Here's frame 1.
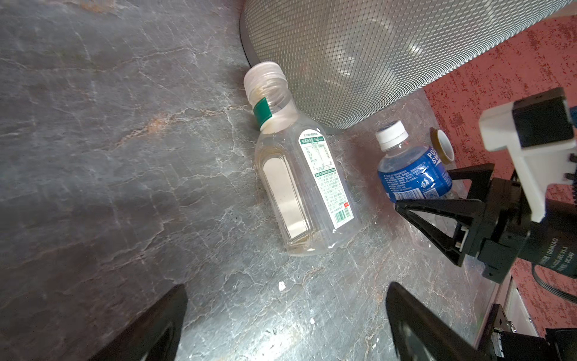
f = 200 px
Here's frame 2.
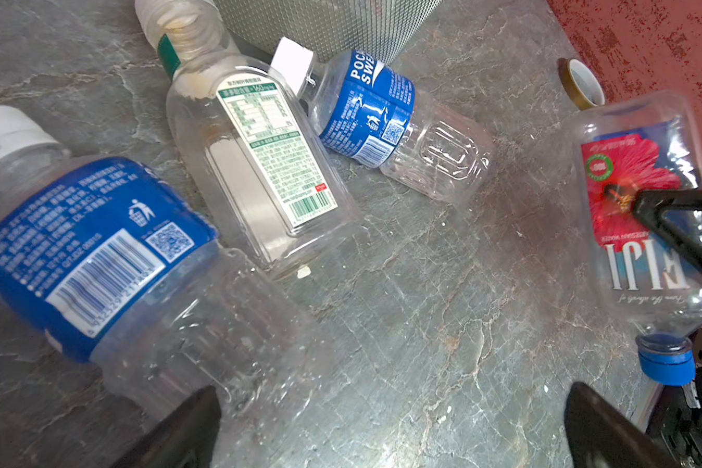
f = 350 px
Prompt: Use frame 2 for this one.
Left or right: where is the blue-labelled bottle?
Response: Left

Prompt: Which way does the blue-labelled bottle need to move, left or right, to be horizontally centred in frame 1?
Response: Left

